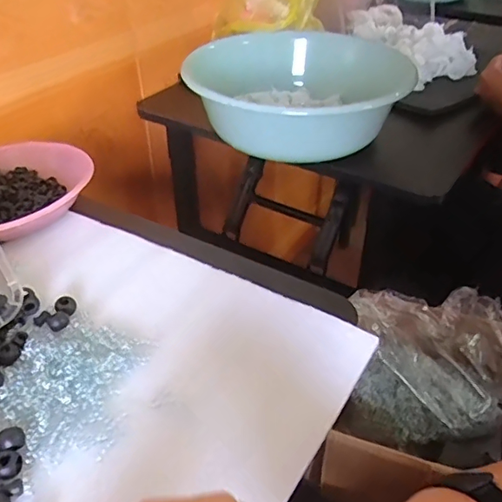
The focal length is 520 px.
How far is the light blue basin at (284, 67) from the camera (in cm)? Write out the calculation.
Edges: (179, 75), (417, 75)
True size ≈ 32.3 cm
Apparent size = 417 - 179 = 238 px
Depth = focal length * true size / apparent size = 520 * 32.3 / 238 = 70.6 cm
